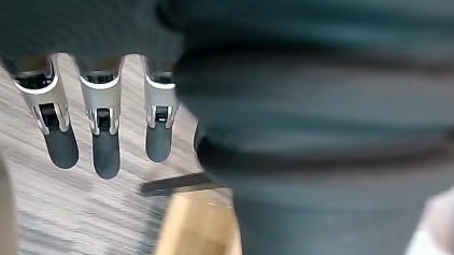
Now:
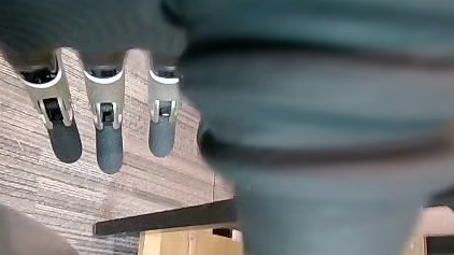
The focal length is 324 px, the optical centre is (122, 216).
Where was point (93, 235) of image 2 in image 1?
[136, 192]
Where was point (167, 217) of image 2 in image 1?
[193, 178]
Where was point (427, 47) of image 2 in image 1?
on the gripper
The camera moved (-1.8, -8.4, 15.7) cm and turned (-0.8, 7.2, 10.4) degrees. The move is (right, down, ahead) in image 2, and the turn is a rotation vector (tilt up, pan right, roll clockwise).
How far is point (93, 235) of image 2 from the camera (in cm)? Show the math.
In image 1: (136, 192)
Lens distortion: small
Without the rotation = (136, 192) rotated by (0.8, -7.2, -10.4) degrees = (90, 189)
Shift in y = 189 - 235 = -46 px
Pixels from centre = 189 - 216 = -27 px
Depth = (focal length * move down - pixels from centre * move ahead) / shift = (324 * (-8.4) - (-27) * 15.7) / (-46) = (-2721.6 - (-423.9)) / (-46) = -2297.7 / (-46) = 49.9 cm
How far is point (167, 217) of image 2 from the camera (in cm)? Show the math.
In image 1: (193, 178)
Lens distortion: small
Without the rotation = (193, 178) rotated by (0.8, -7.2, -10.4) degrees = (143, 166)
Shift in y = 166 - 217 = -51 px
Pixels from centre = 166 - 216 = -50 px
Depth = (focal length * move down - pixels from centre * move ahead) / shift = (324 * (-8.4) - (-50) * 15.7) / (-51) = (-2721.6 - (-785)) / (-51) = -1936.6 / (-51) = 38.0 cm
